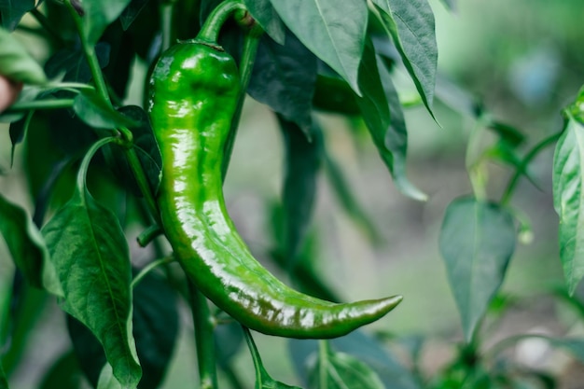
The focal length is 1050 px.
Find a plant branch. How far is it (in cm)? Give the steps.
Location: (243, 80)
Edges: (223, 177), (253, 32)
Size in the image = √((253 - 223)² + (177 - 32)²) = 148 px
True size ≈ 6.7 cm
Distance = focal length × true size / size in the image = 1050 × 6.7 / 148 = 47.5 cm
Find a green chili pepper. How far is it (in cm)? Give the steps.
Location: (204, 212)
Edges: (159, 58), (288, 335)
Size in the image = √((288 - 159)² + (335 - 58)²) = 306 px
True size ≈ 12.9 cm
Distance = focal length × true size / size in the image = 1050 × 12.9 / 306 = 44.3 cm
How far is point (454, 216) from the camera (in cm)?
59.9
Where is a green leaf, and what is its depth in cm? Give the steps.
Location: (384, 121)
Edges: (366, 45), (409, 196)
Size in the image = √((409 - 366)² + (196 - 45)²) = 157 px
True size ≈ 7.1 cm
Distance = focal length × true size / size in the image = 1050 × 7.1 / 157 = 47.5 cm
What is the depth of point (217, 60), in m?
0.448
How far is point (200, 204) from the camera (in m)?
0.444
